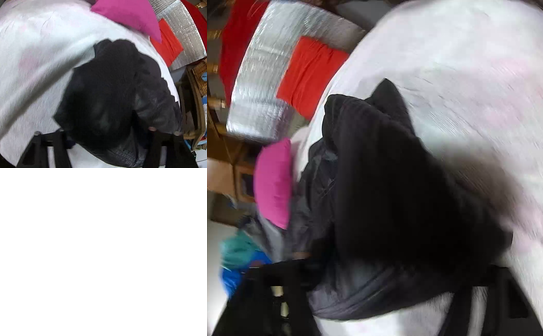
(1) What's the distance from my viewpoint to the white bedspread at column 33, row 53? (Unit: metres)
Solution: about 0.103 m
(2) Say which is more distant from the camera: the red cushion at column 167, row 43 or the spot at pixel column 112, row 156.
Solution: the red cushion at column 167, row 43
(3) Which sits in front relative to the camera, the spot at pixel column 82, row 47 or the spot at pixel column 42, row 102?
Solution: the spot at pixel column 42, row 102
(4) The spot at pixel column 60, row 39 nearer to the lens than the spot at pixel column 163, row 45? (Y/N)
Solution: Y
